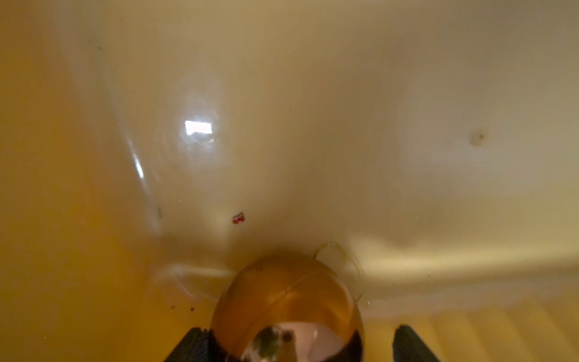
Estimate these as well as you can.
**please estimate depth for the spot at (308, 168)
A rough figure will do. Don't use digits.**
One hundred millimetres

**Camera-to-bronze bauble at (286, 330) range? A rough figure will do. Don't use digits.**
Ninety-two millimetres

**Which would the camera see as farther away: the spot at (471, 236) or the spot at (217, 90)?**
The spot at (471, 236)

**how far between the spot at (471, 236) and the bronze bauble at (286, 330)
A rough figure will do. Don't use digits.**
Eighty millimetres

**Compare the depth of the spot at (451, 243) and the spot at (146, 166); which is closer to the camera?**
The spot at (146, 166)

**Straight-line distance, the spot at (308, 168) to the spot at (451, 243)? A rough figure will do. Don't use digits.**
Sixty-seven millimetres

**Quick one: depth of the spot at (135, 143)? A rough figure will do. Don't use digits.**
Ninety-three millimetres

